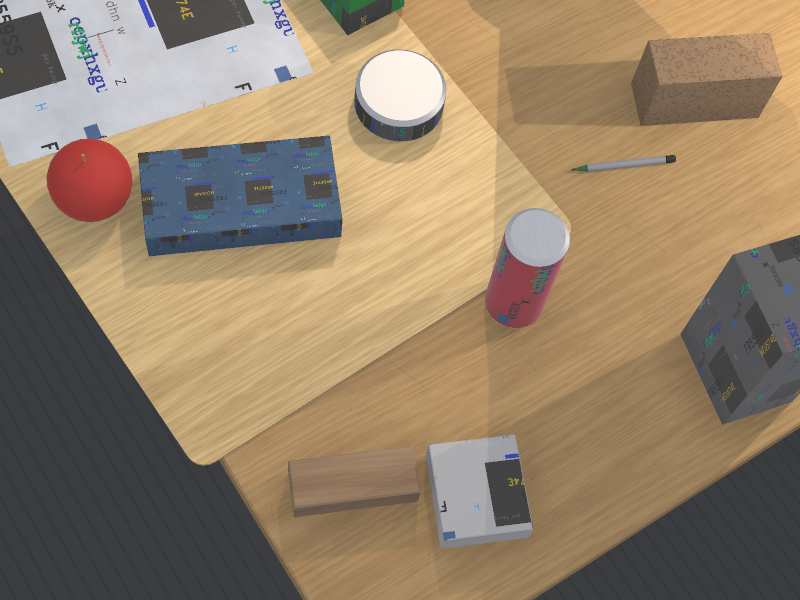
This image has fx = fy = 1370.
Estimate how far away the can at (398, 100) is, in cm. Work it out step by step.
Actual size ≈ 8.7 cm
Endpoints: (394, 140), (405, 50)
Size in pixels = √((405 − 394)² + (140 − 50)²) = 91 px
Depth = focal length × actual size / size in pixels = 1370 × 8.7 / 91 = 131.0 cm
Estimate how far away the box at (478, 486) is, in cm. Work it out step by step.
Actual size ≈ 8.6 cm
Endpoints: (471, 440), (487, 542)
Size in pixels = √((487 − 471)² + (542 − 440)²) = 103 px
Depth = focal length × actual size / size in pixels = 1370 × 8.6 / 103 = 114.4 cm
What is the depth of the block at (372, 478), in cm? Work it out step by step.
Actual size ≈ 10.5 cm
Endpoints: (290, 489), (417, 473)
Size in pixels = √((417 − 290)² + (489 − 473)²) = 128 px
Depth = focal length × actual size / size in pixels = 1370 × 10.5 / 128 = 112.4 cm
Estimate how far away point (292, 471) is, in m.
1.117
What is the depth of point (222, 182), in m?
1.212
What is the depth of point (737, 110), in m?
1.310
